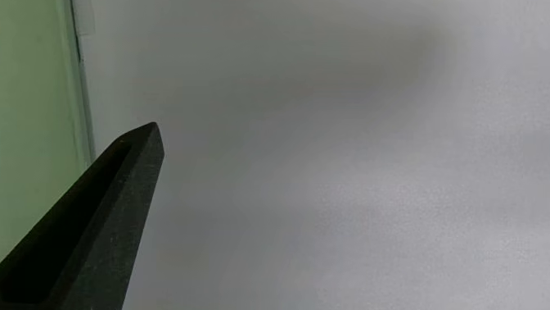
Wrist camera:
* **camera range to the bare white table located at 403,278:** 220 millimetres
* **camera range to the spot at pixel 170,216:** 230 millimetres
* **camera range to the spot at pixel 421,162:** 210 millimetres
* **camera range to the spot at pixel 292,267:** 226 millimetres
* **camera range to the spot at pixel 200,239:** 230 millimetres
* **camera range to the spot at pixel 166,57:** 217 millimetres
